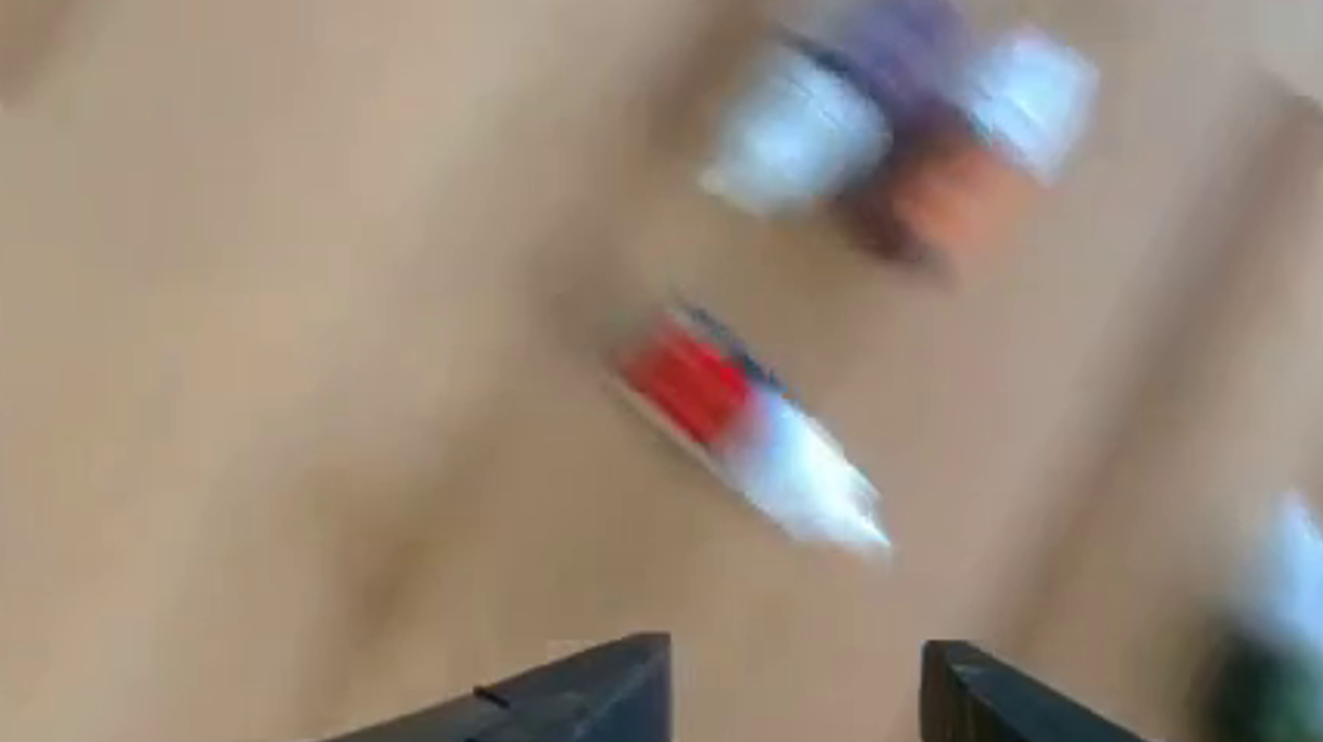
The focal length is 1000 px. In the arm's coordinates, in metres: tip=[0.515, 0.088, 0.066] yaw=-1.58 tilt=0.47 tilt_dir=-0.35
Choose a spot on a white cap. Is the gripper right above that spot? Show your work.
White cap: pixel (1037, 81)
Spot straight below the gripper: (714, 641)
Error right in the image ≈ 0.051 m
Error up in the image ≈ 0.093 m
Image right, in the arm's axes = (cos(yaw), sin(yaw)) = (cos(-1.58), sin(-1.58)) = (-0.009, -1.000)
Image up, in the arm's axes = (-sin(yaw), cos(yaw)) = (1.000, -0.009)
Move = error right × image right + error up × image up = 0.051 × (-0.009, -1.000) + 0.093 × (1.000, -0.009) = (0.093, -0.052) m
New position = tip + move = (0.515, 0.088) + (0.093, -0.052) = (0.608, 0.036) m
Distance to move = √(0.093² + (-0.052)²) = 0.107 m
Lined up (within 0.02 m)? 0.107 ≥ 0.02, so no
